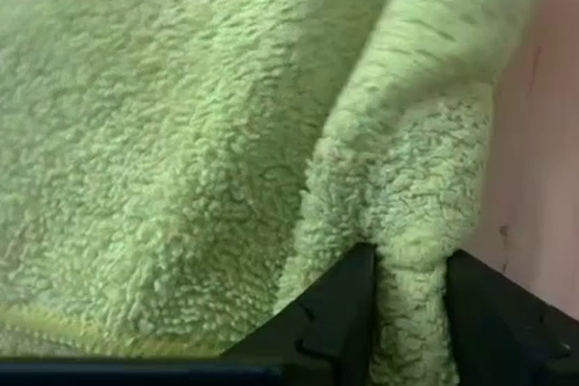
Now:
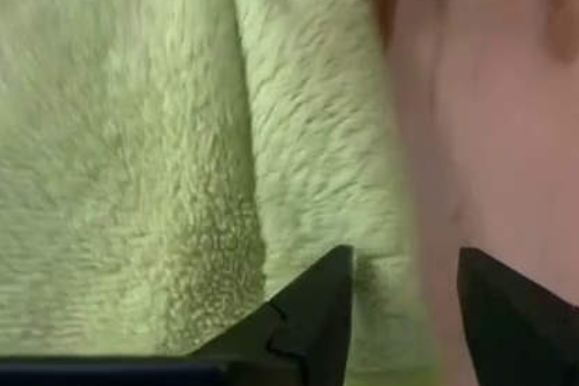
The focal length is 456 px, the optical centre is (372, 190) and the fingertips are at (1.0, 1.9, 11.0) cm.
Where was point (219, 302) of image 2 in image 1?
[208, 280]
